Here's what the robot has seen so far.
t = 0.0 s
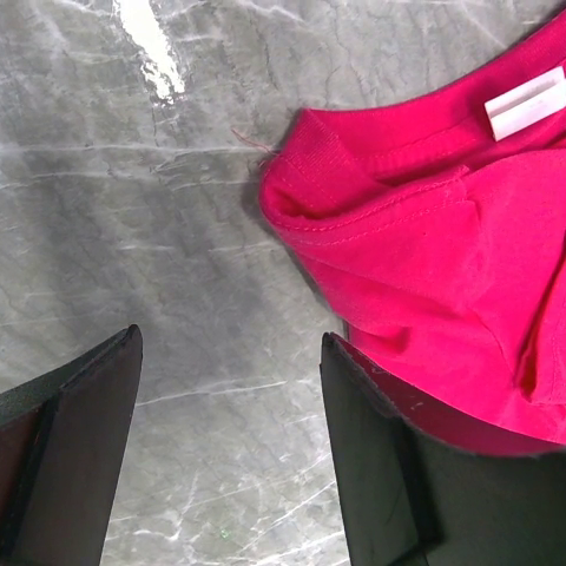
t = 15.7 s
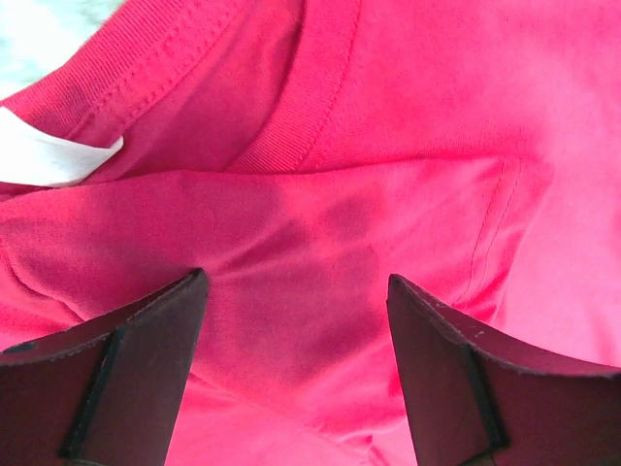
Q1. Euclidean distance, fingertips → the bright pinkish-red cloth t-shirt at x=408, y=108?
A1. 78 millimeters

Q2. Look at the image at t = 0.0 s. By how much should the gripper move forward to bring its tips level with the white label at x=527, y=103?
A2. 77 millimeters

